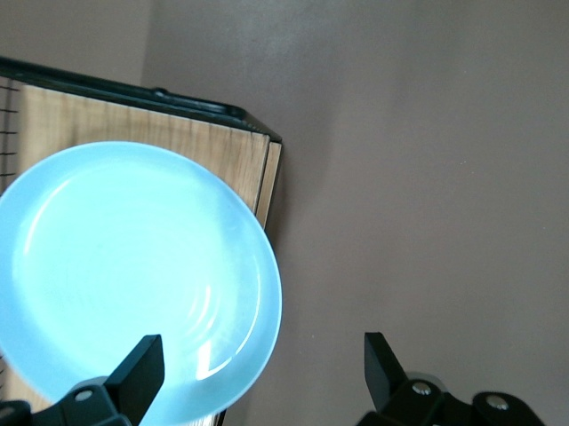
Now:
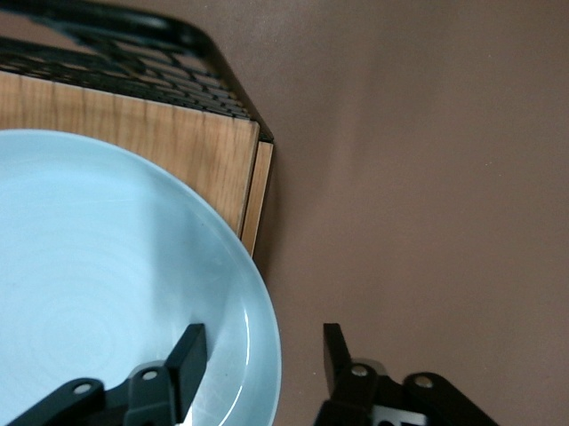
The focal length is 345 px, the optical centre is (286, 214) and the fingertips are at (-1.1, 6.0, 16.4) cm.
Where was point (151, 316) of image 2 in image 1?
[192, 271]
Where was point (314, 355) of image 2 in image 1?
[314, 322]
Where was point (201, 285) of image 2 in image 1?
[227, 248]
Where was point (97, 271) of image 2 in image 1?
[155, 238]
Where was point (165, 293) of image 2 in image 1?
[203, 255]
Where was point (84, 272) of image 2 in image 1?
[145, 239]
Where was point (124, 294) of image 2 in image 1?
[173, 254]
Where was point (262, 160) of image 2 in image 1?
[272, 157]
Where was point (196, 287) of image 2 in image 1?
[223, 250]
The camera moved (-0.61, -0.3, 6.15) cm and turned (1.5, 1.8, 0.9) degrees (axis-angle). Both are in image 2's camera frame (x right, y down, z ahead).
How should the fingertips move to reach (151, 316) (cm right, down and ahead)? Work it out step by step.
In image 1: (192, 271)
Lens distortion: small
Corrected for the turn = (192, 271) rotated by (-1.5, -1.8, -0.9) degrees = (181, 282)
Shift in y = 282 - 316 = -34 px
Pixels from centre = 282 - 214 = 68 px
Depth = (focal length × move down - pixels from centre × move ahead) / shift = (345 × (-0.3) - 68 × 6.15) / (-34) = (-103.5 - 418.2) / (-34) = -521.7 / (-34) = 15.3 cm
Right of the camera = (x - centre x) × depth / focal length = (151 - 286) × 15.3 / 345 = -6.0 cm
Down from the camera = (y - centre y) × depth / focal length = (316 - 214) × 15.3 / 345 = 4.5 cm
Offset = (right, down, depth) - fingertips = (-6.0, 4.5, 15.3) - (-1.1, 6.0, 16.4) = (-4.9, -1.5, -1.1) cm
Between the fingers? maybe
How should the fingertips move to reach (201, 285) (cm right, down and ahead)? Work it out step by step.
In image 1: (227, 248)
Lens distortion: small
Corrected for the turn = (227, 248) rotated by (-1.5, -1.8, -0.9) degrees = (216, 258)
Shift in y = 258 - 285 = -27 px
Pixels from centre = 258 - 214 = 44 px
Depth = (focal length × move down - pixels from centre × move ahead) / shift = (345 × (-0.3) - 44 × 6.15) / (-27) = (-103.5 - 270.6) / (-27) = -374.1 / (-27) = 13.9 cm
Right of the camera = (x - centre x) × depth / focal length = (201 - 286) × 13.9 / 345 = -3.4 cm
Down from the camera = (y - centre y) × depth / focal length = (285 - 214) × 13.9 / 345 = 2.9 cm
Offset = (right, down, depth) - fingertips = (-3.4, 2.9, 13.9) - (-1.1, 6.0, 16.4) = (-2.3, -3.1, -2.5) cm
Between the fingers? no
